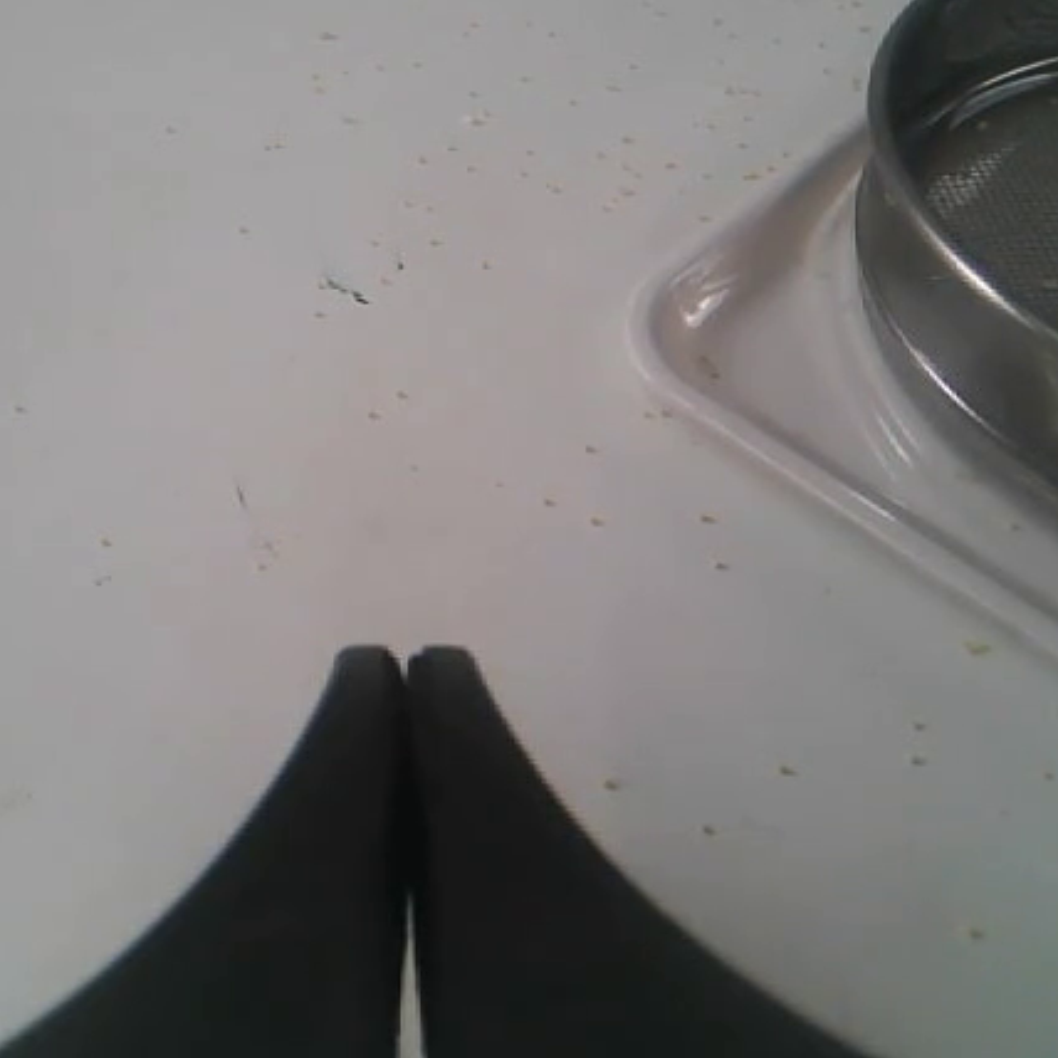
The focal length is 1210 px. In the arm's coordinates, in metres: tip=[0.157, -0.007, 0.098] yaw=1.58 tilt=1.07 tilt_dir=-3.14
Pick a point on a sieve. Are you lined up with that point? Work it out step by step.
Sieve: pixel (1017, 206)
Going straight down, the gripper lands at: (383, 1031)
Gap right in the picture ≈ 0.163 m
Gap up in the picture ≈ 0.196 m
Picture right, in the arm's axes = (cos(yaw), sin(yaw)) = (cos(1.58), sin(1.58)) = (-0.009, 1.000)
Picture up, in the arm's axes = (-sin(yaw), cos(yaw)) = (-1.000, -0.009)
Move = gap right × picture right + gap up × picture up = 0.163 × (-0.009, 1.000) + 0.196 × (-1.000, -0.009) = (-0.197, 0.161) m
Goal = tip + move = (0.157, -0.007) + (-0.197, 0.161) = (-0.040, 0.154) m
Length of the move = √((-0.197)² + 0.161²) = 0.254 m
Lined up (within 0.02 m)? 0.254 ≥ 0.02, so no
